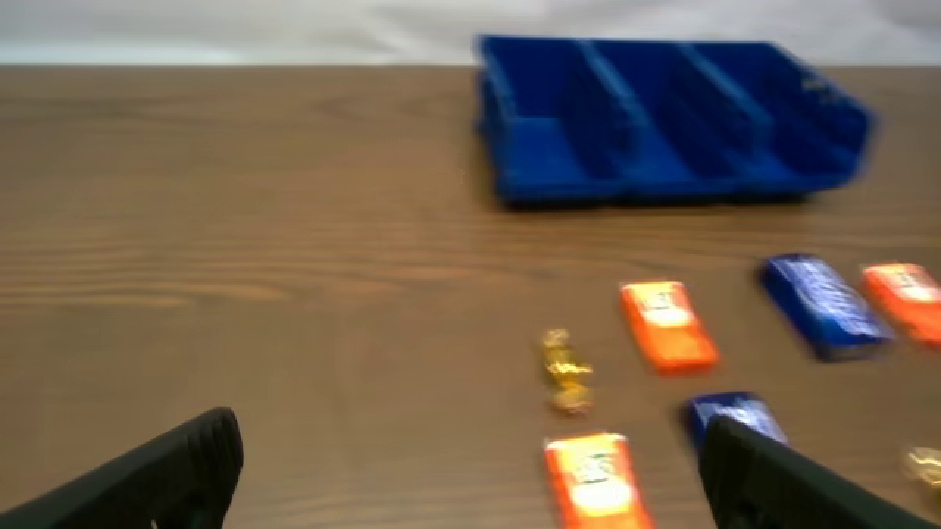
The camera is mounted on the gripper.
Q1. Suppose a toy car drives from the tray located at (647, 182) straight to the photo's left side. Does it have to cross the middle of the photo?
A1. Yes.

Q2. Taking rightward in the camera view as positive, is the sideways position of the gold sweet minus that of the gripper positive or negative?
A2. Positive.

